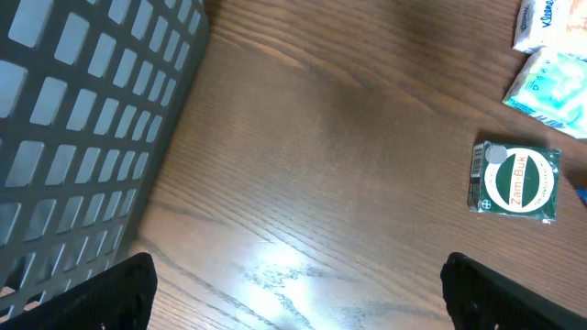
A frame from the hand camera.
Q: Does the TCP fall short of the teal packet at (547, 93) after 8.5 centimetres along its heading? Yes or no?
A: Yes.
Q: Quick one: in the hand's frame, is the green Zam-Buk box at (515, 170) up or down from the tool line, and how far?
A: Down 0.044 metres.
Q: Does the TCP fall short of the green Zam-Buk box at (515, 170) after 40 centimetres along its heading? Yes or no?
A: No.
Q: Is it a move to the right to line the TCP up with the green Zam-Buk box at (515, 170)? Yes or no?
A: Yes.
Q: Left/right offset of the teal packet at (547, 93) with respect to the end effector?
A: Right 0.216 metres.
